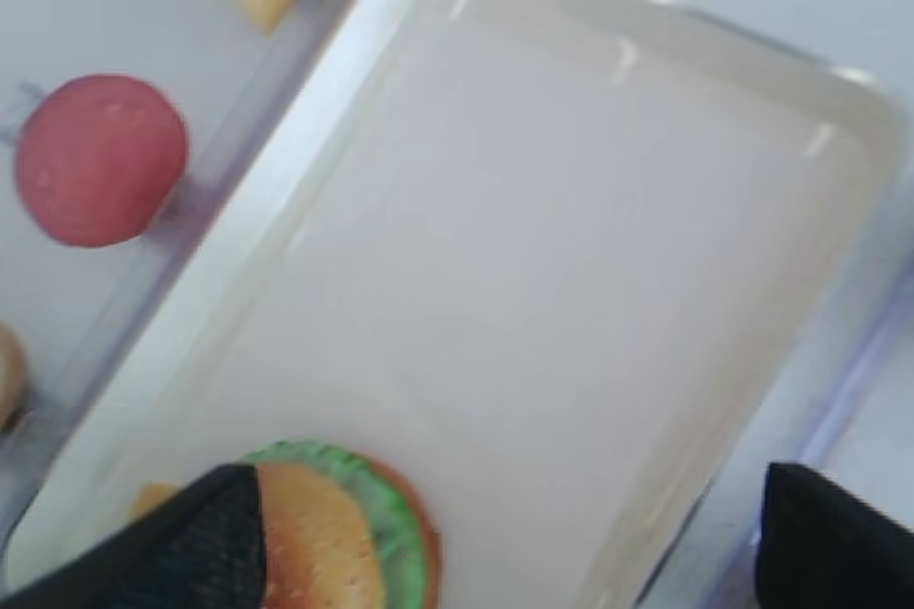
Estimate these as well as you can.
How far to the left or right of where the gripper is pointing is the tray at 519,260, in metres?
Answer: 0.005 m right
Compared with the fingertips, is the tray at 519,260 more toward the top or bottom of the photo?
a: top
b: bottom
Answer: a
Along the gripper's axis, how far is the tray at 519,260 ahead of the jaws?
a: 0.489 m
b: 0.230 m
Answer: b
